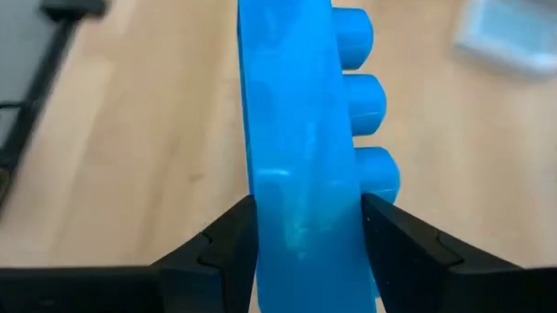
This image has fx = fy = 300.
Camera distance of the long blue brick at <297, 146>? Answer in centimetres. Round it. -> 10
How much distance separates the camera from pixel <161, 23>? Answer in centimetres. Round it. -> 27
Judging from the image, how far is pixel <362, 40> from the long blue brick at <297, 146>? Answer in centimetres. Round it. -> 5
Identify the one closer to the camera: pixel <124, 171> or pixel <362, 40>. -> pixel <362, 40>
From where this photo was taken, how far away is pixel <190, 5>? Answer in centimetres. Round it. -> 28
